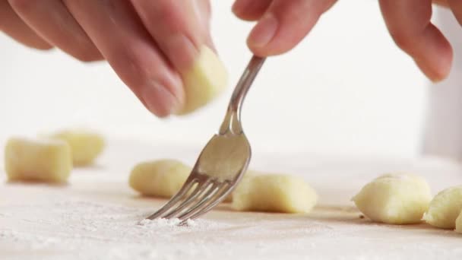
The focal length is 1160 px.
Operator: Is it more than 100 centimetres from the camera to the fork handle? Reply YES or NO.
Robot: NO
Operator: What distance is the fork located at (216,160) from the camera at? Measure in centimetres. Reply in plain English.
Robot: In this image, the depth of the fork located at (216,160) is roughly 61.0 centimetres.
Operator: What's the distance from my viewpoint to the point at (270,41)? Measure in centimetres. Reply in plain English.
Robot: Relative to the camera, the point at (270,41) sits at a depth of 56.6 centimetres.
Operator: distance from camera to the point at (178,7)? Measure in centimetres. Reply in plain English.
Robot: The distance from the camera to the point at (178,7) is 53.5 centimetres.
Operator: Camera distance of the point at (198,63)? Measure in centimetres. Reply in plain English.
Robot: Looking through the camera, the point at (198,63) is about 54.2 centimetres away.
